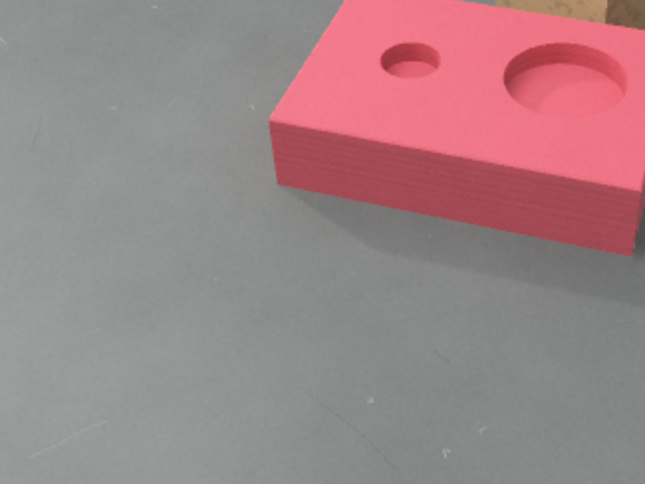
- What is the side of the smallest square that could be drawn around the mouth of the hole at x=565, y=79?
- 3 cm
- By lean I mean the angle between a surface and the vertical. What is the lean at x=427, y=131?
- 90°
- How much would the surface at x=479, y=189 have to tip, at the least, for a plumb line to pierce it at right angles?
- 90°
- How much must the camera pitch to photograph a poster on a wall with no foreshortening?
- 45°
